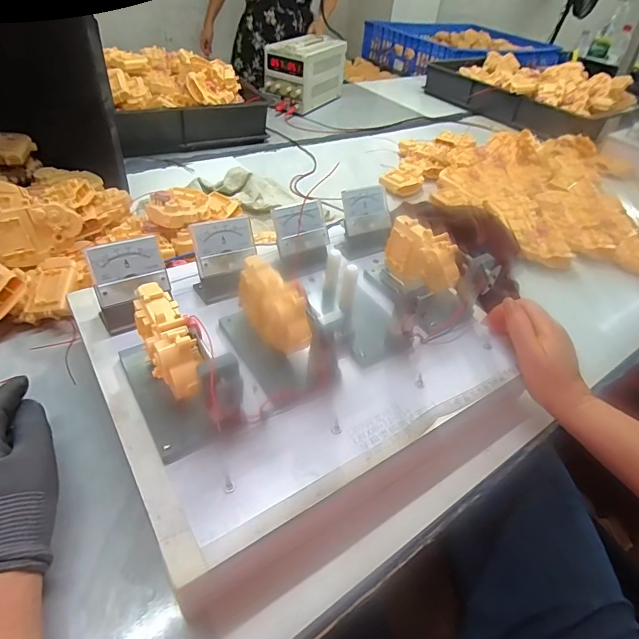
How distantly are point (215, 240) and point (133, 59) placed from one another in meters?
0.746

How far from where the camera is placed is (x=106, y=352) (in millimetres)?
383

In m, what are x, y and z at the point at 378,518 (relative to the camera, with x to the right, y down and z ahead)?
(0.052, 0.175, 0.367)

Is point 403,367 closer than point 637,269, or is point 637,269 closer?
point 403,367

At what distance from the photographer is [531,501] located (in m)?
0.475

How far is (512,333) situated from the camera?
42.3 cm

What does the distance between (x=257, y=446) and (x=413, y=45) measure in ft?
7.218

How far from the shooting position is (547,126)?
4.041 ft

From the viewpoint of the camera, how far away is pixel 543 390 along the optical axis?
0.408 metres

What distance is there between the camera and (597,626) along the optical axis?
0.419m

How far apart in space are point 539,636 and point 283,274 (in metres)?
0.476

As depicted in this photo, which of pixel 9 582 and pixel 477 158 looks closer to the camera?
pixel 9 582

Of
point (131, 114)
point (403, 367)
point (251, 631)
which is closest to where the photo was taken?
point (251, 631)

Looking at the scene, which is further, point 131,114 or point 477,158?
point 477,158

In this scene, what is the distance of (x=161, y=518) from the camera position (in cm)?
28.0

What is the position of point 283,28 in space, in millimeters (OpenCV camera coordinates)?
(-166, -1334, 1902)

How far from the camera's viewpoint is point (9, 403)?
1.101 feet

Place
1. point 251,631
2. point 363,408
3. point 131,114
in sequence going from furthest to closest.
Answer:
point 131,114 > point 363,408 > point 251,631

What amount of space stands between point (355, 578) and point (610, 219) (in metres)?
0.821

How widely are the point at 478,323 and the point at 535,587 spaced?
0.293 metres

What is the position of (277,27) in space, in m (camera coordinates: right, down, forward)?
(-0.190, -1.336, 1.901)

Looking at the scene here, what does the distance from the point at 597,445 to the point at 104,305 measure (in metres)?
0.469

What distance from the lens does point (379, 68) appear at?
205.2cm
